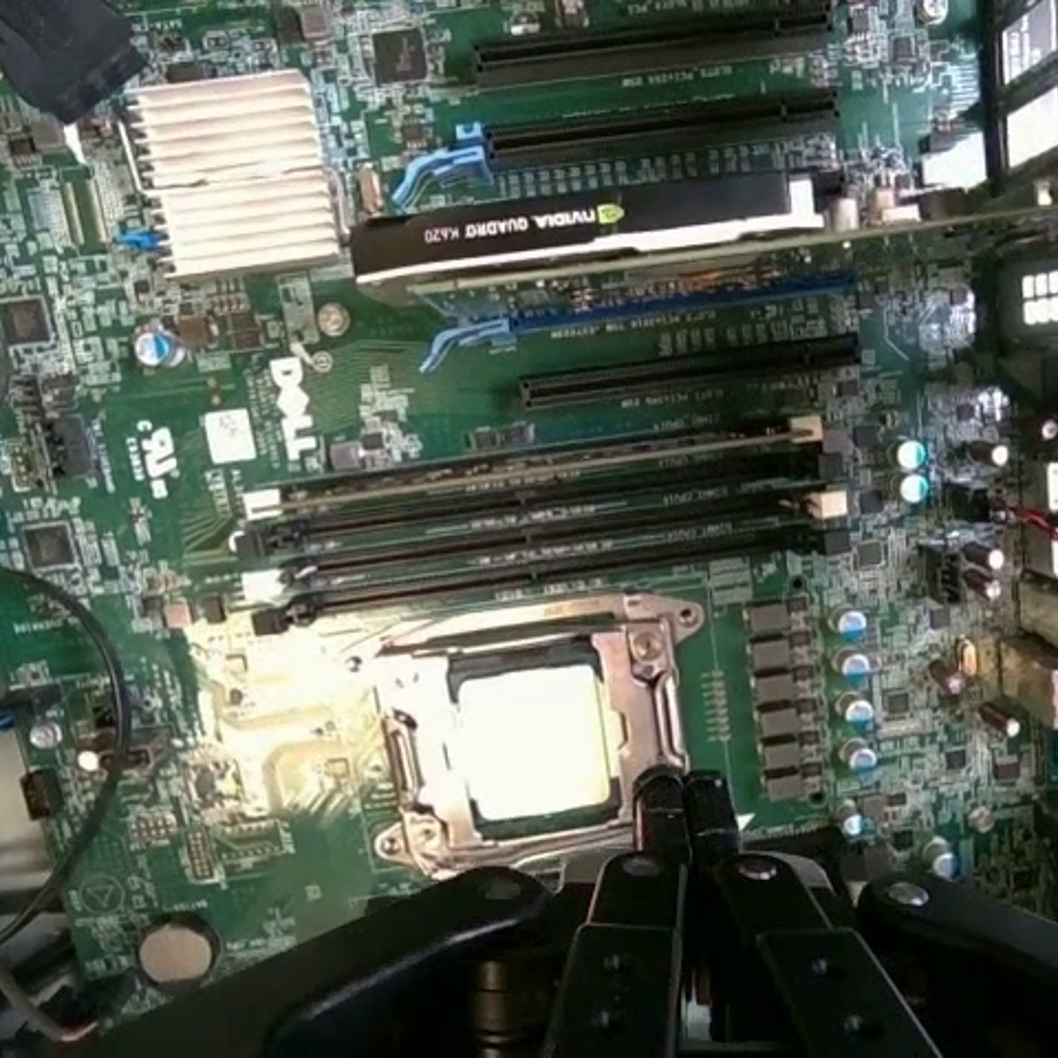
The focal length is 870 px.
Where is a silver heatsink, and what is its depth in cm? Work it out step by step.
Pixel: (236, 166)
Endpoints: (221, 77), (244, 272)
Apparent size = sqrt((244 - 221)**2 + (272 - 77)**2) = 196 px
Physical size ~ 4.5 cm
Distance = focal length * physical size / apparent size = 870 * 4.5 / 196 = 20.0 cm
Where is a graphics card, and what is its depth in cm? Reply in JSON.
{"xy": [596, 221], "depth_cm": 15.8}
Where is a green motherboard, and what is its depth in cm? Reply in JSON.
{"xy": [243, 441], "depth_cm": 22.8}
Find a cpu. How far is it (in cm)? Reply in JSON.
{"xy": [532, 748], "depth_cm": 24.0}
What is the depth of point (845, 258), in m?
0.180
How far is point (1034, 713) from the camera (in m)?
0.239
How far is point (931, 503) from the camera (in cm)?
24.3
